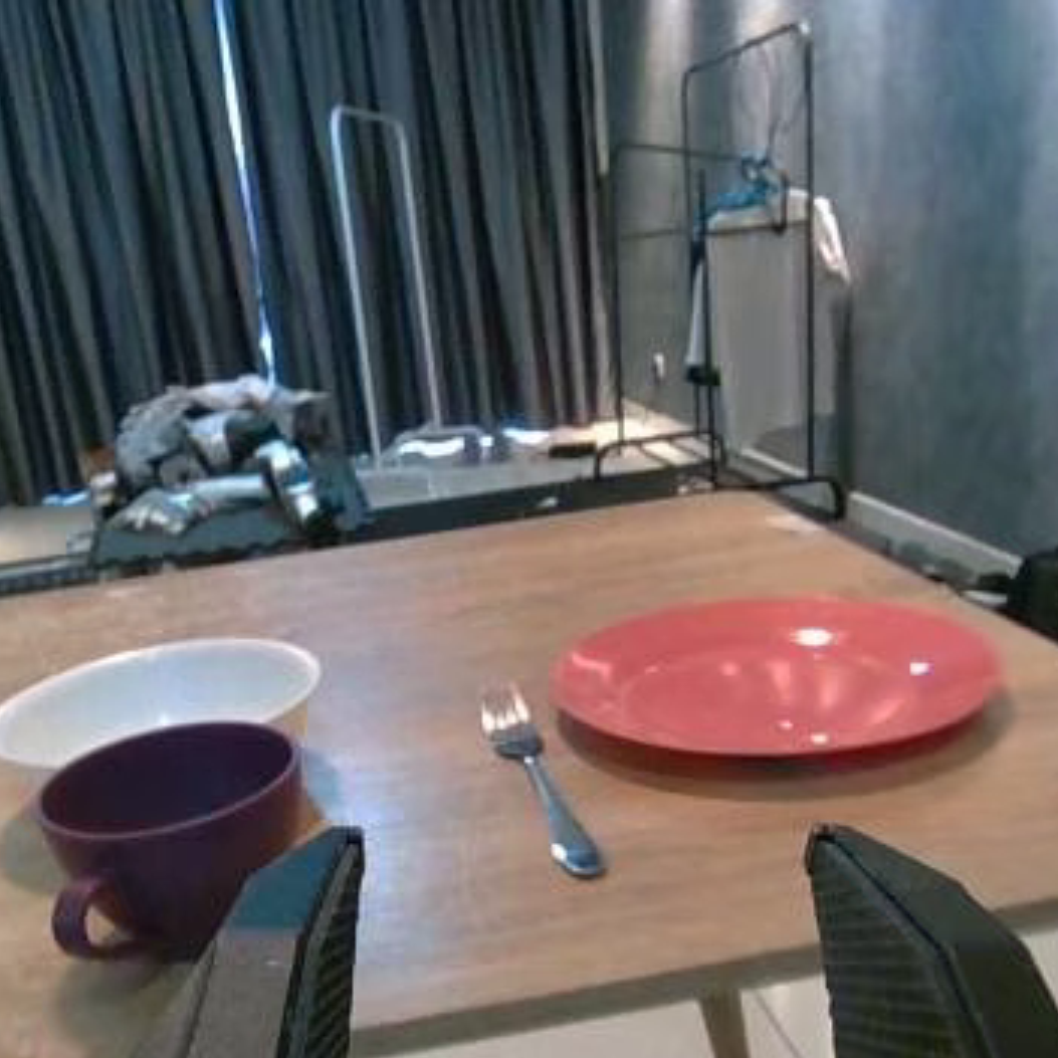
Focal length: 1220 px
1. To place the dark maroon cup at the horizontal centre of the image, should we move it left or right?
Right
2. Does the dark maroon cup have a width larger than 1.7in? Reply YES or NO.
YES
3. Would a robot that picked up the dark maroon cup and carried it to the plate @ [743, 676] need to move it farther from the camera or closer to the camera?
Farther
4. Pretend the robot grabs the dark maroon cup and brings it to the plate @ [743, 676]. Does the gripper carry it left or right in the frame?
Right
